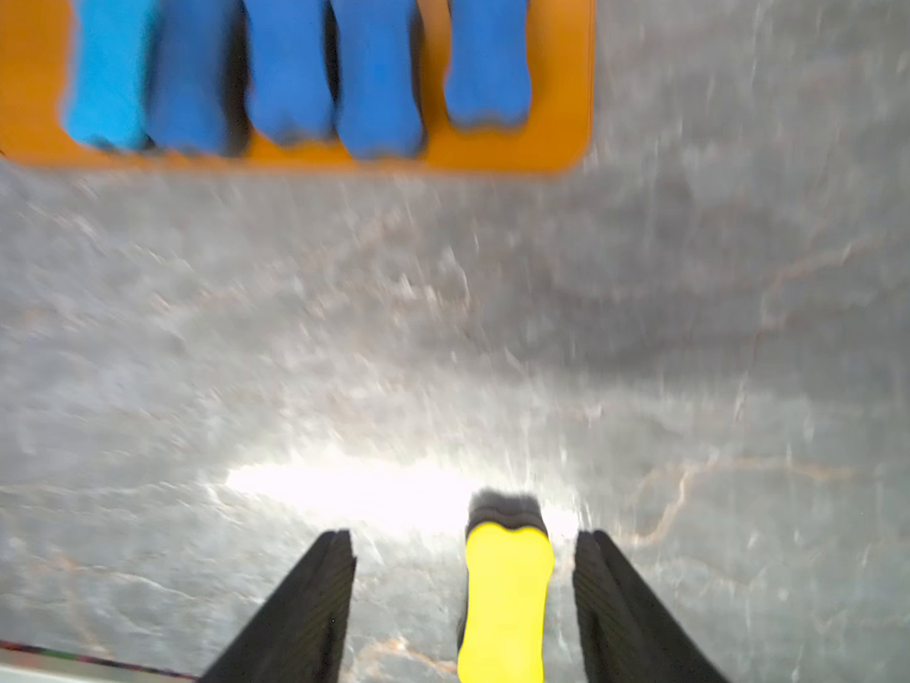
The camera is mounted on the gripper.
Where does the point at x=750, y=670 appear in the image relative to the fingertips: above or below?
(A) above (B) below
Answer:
B
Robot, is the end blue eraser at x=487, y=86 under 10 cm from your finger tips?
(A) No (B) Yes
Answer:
A
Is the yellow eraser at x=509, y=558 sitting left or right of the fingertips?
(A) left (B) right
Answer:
B
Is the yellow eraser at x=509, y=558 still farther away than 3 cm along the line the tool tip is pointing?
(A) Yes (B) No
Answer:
A
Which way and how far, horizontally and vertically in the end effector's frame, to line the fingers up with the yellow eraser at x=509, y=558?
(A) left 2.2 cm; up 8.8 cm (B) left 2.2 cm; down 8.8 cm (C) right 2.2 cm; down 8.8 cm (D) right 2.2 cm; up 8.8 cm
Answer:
C
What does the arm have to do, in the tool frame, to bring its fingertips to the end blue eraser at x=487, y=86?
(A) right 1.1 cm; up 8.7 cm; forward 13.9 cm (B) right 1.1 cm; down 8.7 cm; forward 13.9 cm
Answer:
A
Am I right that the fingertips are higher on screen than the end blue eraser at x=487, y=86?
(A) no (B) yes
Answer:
A
